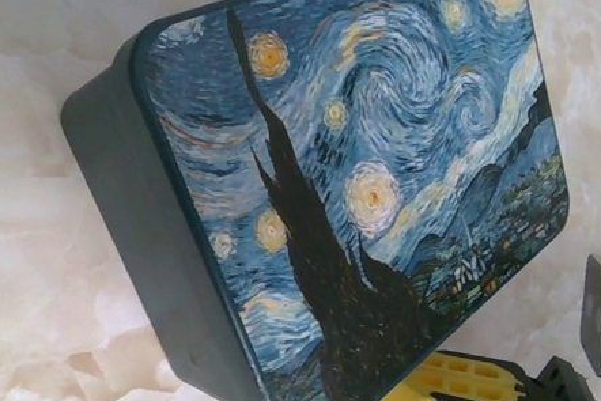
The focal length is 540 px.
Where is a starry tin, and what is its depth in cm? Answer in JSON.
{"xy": [317, 155], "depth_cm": 15.4}
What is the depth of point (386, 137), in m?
0.169
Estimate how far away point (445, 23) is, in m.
0.182
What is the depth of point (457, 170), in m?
0.188
